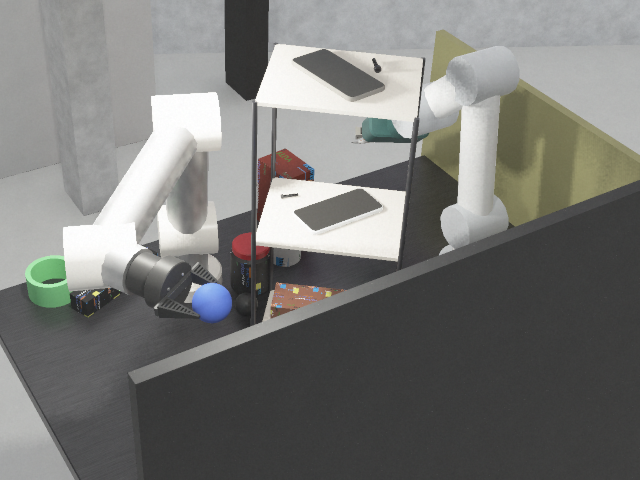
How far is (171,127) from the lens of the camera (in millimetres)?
1617

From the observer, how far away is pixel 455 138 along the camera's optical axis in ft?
7.36

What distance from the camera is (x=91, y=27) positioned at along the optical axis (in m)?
3.12

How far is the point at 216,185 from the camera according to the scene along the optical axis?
12.061 ft

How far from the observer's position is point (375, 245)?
164.9 cm

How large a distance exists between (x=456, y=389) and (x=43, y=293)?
82.1 cm

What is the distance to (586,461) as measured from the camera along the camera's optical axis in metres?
1.82

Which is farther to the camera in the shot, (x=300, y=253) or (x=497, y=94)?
(x=300, y=253)

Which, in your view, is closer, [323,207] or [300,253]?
[323,207]

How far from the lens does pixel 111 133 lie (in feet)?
11.05

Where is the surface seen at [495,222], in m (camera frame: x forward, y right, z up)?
(1.921, 0.329, 0.033)

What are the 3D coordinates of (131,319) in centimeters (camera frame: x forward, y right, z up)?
(187.1, -34.4, -14.5)

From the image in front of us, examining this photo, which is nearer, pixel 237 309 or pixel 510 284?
pixel 510 284

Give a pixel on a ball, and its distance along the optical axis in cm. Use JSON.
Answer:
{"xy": [212, 303], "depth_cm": 142.1}

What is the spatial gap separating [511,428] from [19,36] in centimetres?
241.3

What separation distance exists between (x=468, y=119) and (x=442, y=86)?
7.5 cm

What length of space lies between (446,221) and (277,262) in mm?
337

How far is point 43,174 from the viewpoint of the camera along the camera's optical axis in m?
3.68
